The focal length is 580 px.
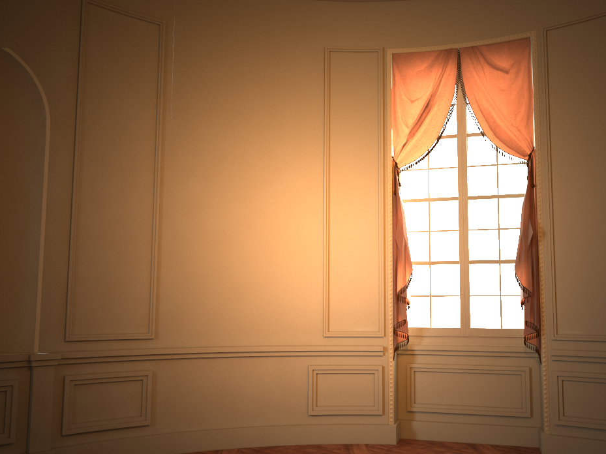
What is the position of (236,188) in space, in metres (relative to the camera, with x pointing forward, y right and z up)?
(5.41, -0.61, 0.35)

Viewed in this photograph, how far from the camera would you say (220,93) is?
5.48 m

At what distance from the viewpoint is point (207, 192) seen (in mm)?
5313

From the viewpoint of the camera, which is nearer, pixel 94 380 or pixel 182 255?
pixel 94 380

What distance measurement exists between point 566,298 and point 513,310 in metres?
0.55

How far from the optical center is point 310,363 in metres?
5.31

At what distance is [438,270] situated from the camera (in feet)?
18.1

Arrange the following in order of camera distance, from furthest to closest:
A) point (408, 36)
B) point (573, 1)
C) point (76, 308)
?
1. point (408, 36)
2. point (573, 1)
3. point (76, 308)

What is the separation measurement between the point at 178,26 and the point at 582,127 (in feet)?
12.2

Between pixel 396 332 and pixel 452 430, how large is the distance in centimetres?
105

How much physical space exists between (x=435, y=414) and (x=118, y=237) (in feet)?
10.8

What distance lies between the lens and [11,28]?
452 cm

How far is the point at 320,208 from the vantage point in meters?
5.52

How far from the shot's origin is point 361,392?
528 centimetres

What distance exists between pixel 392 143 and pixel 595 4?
6.92ft

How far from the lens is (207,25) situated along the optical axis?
552cm

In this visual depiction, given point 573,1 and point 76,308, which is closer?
point 76,308

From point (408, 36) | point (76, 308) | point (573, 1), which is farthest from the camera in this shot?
point (408, 36)

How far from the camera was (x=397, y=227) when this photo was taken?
5.35 m

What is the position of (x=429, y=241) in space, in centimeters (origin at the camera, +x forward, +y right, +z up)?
(559, 123, -14)

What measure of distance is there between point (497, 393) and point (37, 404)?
3853 millimetres

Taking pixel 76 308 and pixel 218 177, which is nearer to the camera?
pixel 76 308

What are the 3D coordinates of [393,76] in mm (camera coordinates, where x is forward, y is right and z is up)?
(5681, 888, 1468)
